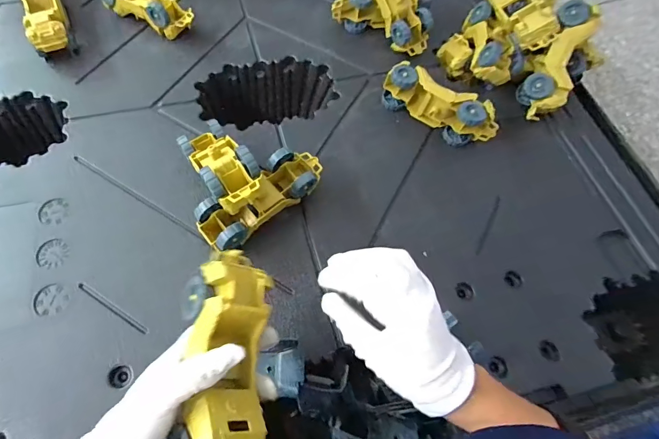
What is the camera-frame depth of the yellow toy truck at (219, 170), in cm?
47.3
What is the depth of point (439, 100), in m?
0.556
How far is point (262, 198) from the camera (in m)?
0.469
